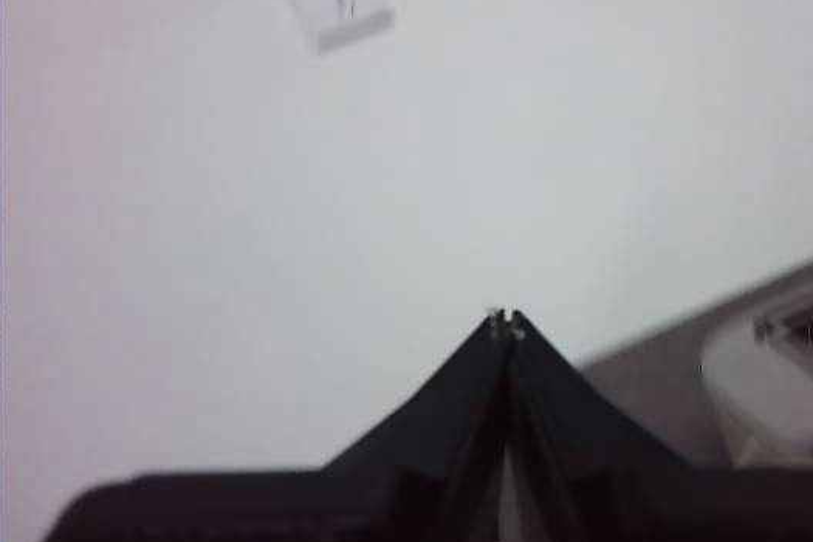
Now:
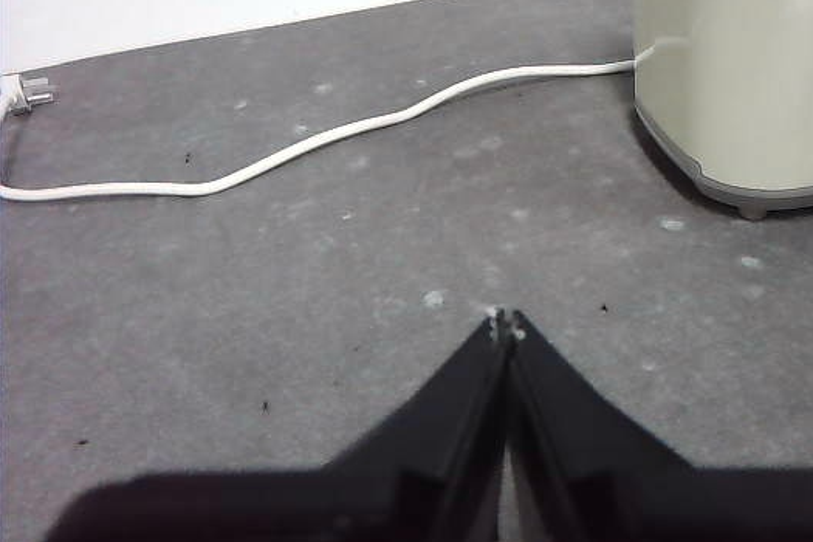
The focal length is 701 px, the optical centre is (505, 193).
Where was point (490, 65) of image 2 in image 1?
hidden
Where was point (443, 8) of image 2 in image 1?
hidden
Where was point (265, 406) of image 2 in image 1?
out of view
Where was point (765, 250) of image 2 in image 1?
out of view
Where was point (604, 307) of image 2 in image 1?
out of view
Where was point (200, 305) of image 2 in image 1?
out of view
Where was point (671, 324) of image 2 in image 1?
out of view
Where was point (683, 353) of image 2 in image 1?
out of view
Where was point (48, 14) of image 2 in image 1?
hidden
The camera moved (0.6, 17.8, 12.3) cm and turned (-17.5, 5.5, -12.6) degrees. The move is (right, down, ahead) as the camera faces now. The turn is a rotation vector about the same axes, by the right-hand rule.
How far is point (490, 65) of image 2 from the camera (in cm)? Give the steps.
Same point in image 1: hidden, so can't triangulate
Estimated depth ≈ 55.9 cm
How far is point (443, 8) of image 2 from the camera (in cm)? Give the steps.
Same point in image 1: hidden, so can't triangulate
Estimated depth ≈ 70.0 cm
